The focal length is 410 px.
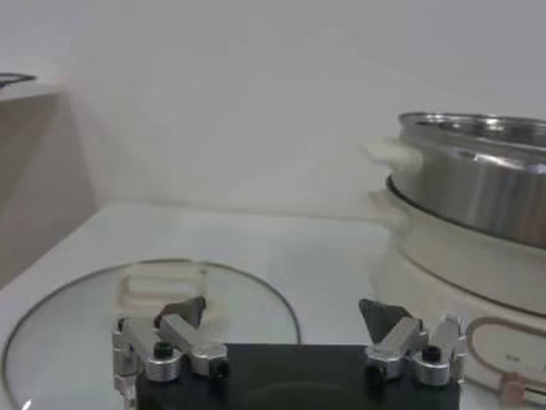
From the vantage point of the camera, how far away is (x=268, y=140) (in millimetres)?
709

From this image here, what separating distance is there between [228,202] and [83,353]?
39.6cm

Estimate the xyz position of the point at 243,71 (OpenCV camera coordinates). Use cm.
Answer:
(-4.9, -22.1, 67.6)

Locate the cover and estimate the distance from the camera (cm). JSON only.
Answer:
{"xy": [71, 335], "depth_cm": 41.0}

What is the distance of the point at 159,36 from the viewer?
665 mm

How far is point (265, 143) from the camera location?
0.711 m

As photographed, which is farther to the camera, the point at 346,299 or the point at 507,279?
the point at 346,299

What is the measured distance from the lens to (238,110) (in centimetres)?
69.6

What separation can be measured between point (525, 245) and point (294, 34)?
1.603 ft

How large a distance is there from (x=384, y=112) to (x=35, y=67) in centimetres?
59.9

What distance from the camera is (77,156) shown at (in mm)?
731

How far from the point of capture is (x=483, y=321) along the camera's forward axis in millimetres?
350

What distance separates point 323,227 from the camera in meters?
0.691

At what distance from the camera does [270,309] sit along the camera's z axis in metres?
0.465

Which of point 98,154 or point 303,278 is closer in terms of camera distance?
point 303,278

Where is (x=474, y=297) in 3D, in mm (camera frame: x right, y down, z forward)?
(176, 81, 354)

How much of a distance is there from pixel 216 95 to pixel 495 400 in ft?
1.868

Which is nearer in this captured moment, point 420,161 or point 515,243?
point 515,243
